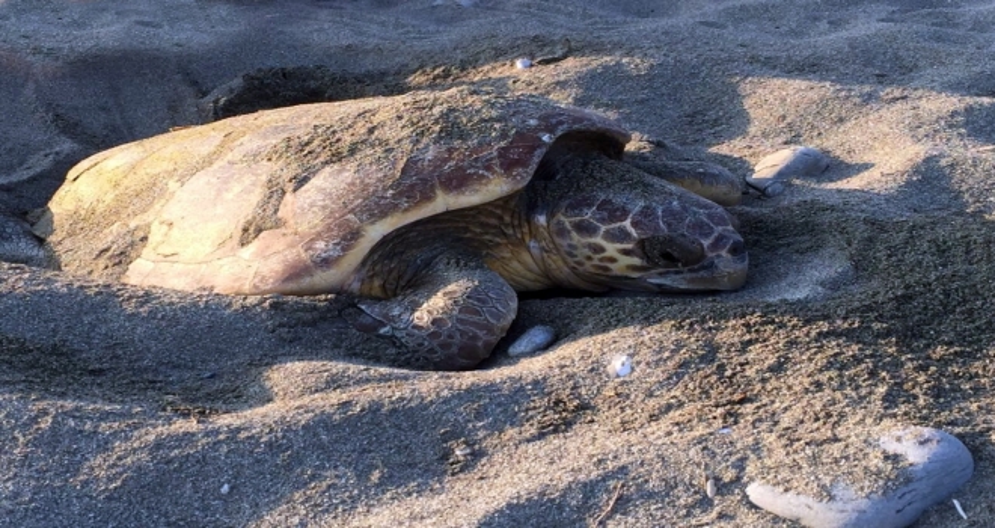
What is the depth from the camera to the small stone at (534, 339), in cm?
246.7
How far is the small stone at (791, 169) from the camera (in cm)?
338.1
